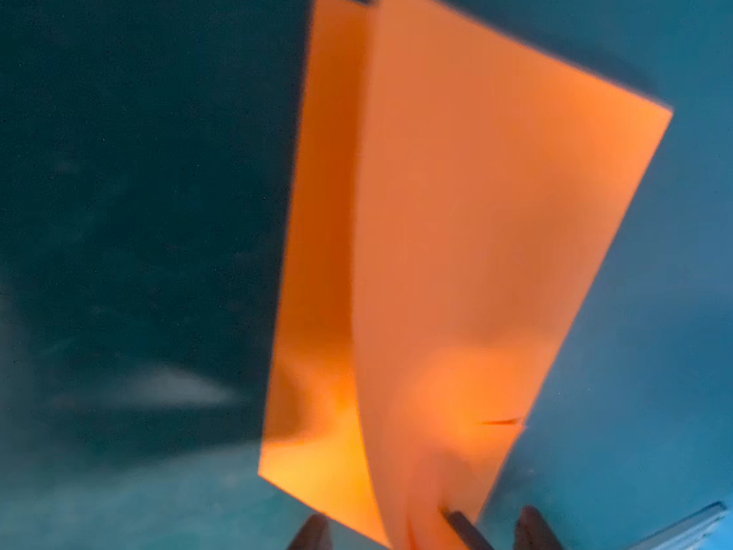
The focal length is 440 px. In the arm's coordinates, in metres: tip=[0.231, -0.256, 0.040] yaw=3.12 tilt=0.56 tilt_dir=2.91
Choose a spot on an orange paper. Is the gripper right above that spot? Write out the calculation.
Orange paper: pixel (474, 154)
Spot straight below the gripper: (358, 417)
Error right in the image ~ 0.033 m
Error up in the image ~ 0.062 m
Image right, in the arm's axes = (cos(yaw), sin(yaw)) = (cos(3.12), sin(3.12)) = (-1.000, 0.022)
Image up, in the arm's axes = (-sin(yaw), cos(yaw)) = (-0.022, -1.000)
Move = error right * image right + error up * image up = 0.033 * (-1.000, 0.022) + 0.062 * (-0.022, -1.000) = (-0.034, -0.061) m
Goal = tip + move = (0.231, -0.256) + (-0.034, -0.061) = (0.197, -0.317) m
Distance to move = sqrt((-0.034)**2 + (-0.061)**2) = 0.070 m
Lined up (within 0.02 m)? 0.070 >= 0.02, so no
